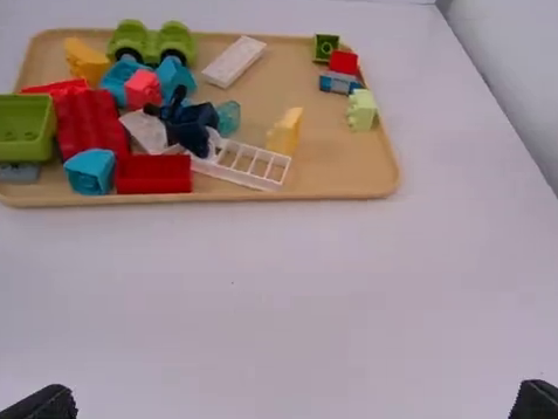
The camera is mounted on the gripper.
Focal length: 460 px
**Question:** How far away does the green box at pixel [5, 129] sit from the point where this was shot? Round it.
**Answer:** 40 cm

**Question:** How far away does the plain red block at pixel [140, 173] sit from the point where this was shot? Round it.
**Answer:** 40 cm

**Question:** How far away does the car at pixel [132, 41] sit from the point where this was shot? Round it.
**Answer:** 50 cm

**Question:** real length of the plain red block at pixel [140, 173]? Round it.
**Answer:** 6 cm

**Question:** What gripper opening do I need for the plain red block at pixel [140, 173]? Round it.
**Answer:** 3 cm

